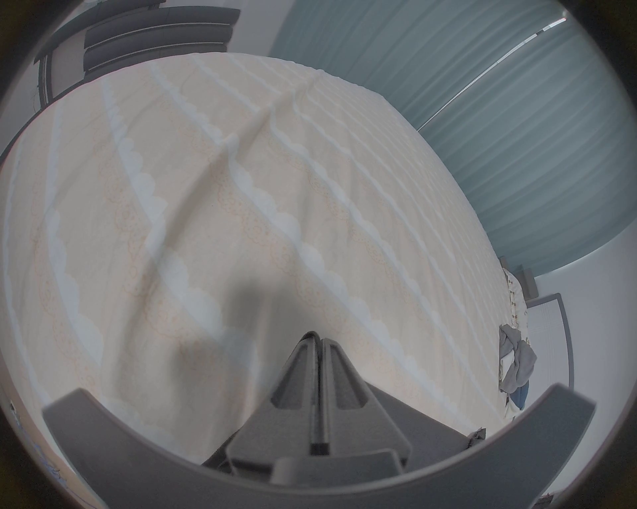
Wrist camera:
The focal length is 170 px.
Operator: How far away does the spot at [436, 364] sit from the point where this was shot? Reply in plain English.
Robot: Looks like 15.9 centimeters.
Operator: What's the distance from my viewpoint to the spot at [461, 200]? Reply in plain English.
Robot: 59.5 centimeters from the camera.
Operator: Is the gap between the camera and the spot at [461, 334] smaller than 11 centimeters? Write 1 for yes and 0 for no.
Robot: 0
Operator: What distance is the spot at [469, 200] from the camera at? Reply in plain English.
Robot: Somewhere near 103.3 centimeters.
